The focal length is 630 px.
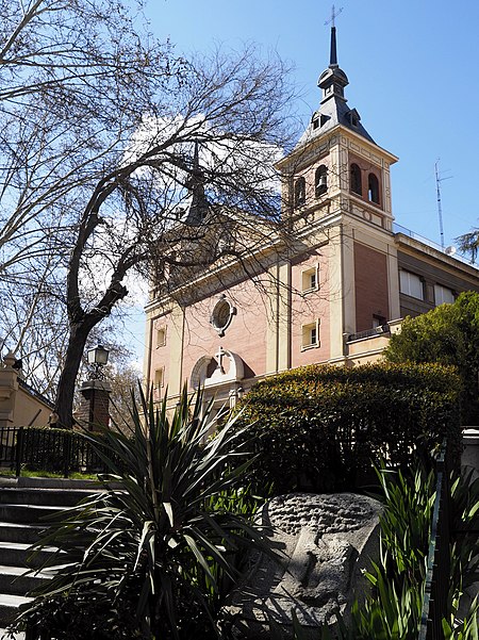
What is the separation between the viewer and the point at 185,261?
548 inches

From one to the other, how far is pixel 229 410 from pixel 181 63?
686 cm

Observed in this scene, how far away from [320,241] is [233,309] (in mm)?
8873

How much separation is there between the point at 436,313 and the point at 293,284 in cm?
1118

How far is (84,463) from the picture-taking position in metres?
13.6

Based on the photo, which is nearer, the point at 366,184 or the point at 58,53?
the point at 58,53

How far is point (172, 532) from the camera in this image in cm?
473

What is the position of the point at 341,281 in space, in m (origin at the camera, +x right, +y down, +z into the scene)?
(4.63, -1.75, 28.67)

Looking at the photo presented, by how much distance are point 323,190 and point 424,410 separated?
8.11m

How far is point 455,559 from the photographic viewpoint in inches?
206

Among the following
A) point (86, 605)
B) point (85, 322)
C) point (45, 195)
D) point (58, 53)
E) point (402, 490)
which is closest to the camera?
point (86, 605)

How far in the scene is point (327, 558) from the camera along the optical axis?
16.7 feet

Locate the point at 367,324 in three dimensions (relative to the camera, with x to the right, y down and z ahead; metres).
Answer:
(5.99, 0.20, 29.41)

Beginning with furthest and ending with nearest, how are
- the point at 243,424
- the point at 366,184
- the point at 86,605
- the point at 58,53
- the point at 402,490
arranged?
the point at 366,184 → the point at 58,53 → the point at 243,424 → the point at 402,490 → the point at 86,605

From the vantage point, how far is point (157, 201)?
12414mm

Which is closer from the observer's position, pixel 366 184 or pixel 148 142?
pixel 148 142

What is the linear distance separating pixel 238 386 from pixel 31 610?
95.4 feet

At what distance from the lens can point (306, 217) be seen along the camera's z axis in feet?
39.4

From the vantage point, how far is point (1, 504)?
8.13 m

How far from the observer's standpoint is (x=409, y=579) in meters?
4.78

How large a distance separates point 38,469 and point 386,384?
7721mm

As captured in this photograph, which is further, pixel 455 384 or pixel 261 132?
pixel 261 132

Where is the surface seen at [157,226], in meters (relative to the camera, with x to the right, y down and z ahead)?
(-1.63, -1.85, 12.46)
